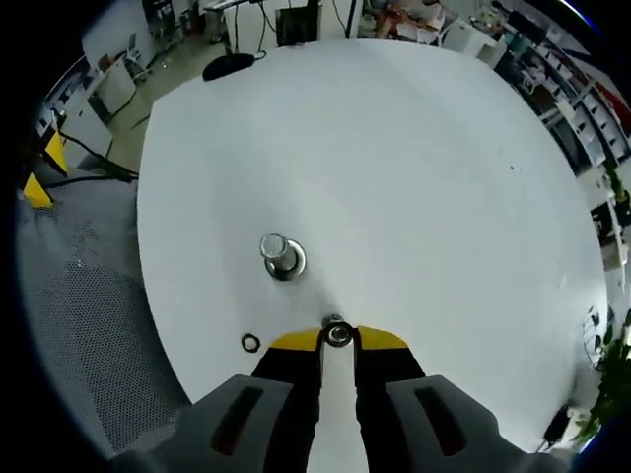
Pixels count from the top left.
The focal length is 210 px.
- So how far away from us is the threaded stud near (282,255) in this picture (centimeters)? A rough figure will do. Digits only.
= 12
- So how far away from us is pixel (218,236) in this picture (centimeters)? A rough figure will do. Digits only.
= 19
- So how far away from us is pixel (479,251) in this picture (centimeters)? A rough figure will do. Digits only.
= 21
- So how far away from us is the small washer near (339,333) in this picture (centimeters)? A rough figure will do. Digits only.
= 12
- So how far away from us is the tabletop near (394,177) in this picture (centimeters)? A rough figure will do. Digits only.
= 22
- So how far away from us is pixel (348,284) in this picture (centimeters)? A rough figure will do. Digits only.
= 19
